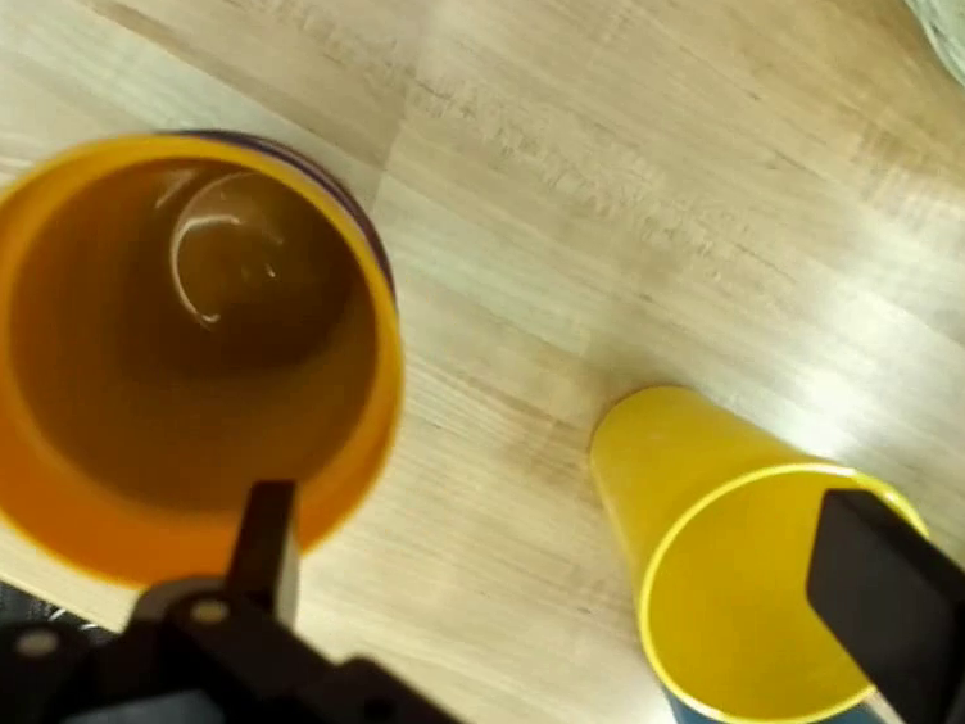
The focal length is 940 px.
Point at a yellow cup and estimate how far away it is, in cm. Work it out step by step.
Position in the image: (712, 491)
Edges: (670, 691), (788, 446)
Size in the image = √((788 - 670)² + (691 - 446)²) = 272 px
Real size ≈ 8.1 cm
Depth = focal length · real size / size in the image = 940 · 8.1 / 272 = 28.0 cm
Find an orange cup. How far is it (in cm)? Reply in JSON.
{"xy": [164, 347], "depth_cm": 28.3}
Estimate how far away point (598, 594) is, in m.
0.417
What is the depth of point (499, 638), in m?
0.424
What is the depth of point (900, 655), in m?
0.134
